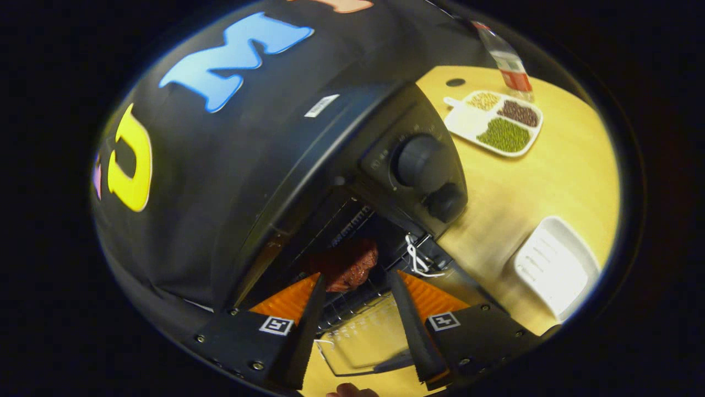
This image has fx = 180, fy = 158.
If you stretched a string from the surface at (336, 321) straight to the surface at (445, 301), how long would it be? I need it in inches.
Answer: About 6.4 inches
depth from camera for the surface at (363, 172)
I need it in inches.
Answer: About 3.5 inches
Which sits further from the lens, the surface at (202, 193) or the surface at (336, 321)?
Answer: The surface at (202, 193)
Compute the norm of the vector from the surface at (360, 143) to the surface at (239, 175). I need it in inches.
Answer: About 14.4 inches
in the picture how much farther away the surface at (239, 175) is than the surface at (445, 301)
I need it in inches.
Answer: About 9.7 inches
Range to the surface at (326, 122)? I need it in inches.
Answer: About 3.8 inches
So how far away from us is the surface at (360, 143) in this picture? I need it in inches.
Answer: About 3.0 inches
